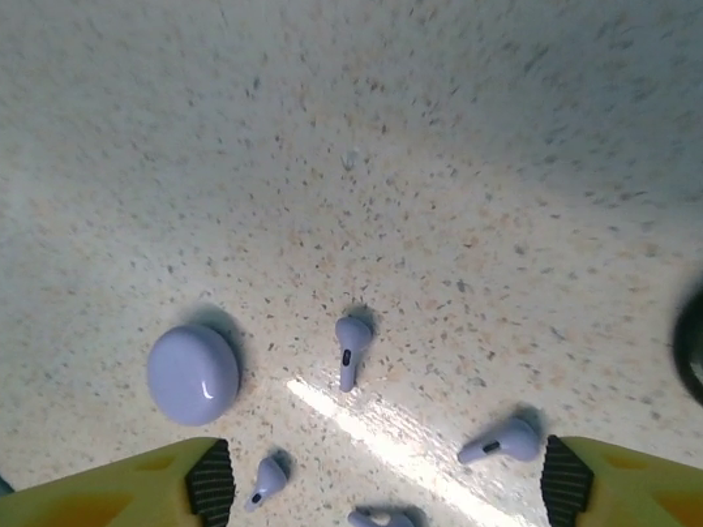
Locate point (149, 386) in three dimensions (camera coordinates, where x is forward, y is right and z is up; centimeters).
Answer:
(25.5, -9.9, -6.1)

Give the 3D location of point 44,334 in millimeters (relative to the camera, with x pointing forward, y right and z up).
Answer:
(321, -188, -44)

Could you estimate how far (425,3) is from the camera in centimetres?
20.6

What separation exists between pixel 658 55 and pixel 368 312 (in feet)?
0.47

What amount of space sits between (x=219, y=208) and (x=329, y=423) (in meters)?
0.12

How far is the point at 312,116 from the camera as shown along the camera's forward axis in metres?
0.23

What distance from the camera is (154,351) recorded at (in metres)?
0.25

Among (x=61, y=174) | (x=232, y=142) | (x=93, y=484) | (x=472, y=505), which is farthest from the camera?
(x=61, y=174)

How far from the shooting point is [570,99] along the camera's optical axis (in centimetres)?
18.1

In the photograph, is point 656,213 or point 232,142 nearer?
point 656,213

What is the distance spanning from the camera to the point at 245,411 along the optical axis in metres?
0.25

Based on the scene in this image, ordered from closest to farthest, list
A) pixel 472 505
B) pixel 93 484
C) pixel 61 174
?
pixel 93 484, pixel 472 505, pixel 61 174

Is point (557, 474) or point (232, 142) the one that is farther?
point (232, 142)

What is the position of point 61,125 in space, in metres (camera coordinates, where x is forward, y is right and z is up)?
(0.310, -0.171, 0.081)

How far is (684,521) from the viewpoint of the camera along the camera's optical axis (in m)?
0.07

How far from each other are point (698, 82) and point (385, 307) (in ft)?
0.45

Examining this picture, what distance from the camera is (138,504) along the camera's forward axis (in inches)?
2.66

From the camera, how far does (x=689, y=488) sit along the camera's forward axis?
67mm

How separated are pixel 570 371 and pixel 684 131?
0.09 metres

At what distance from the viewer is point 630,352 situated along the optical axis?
17.3 cm

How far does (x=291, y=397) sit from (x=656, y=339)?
15.4 cm

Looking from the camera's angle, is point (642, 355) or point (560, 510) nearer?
point (560, 510)

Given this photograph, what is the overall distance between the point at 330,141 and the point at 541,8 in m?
0.10
